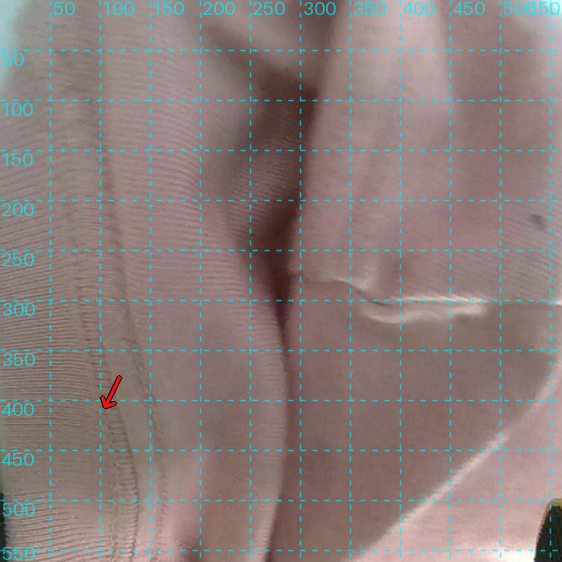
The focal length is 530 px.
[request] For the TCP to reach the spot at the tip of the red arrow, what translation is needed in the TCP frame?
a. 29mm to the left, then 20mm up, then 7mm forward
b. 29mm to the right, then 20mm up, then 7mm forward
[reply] a
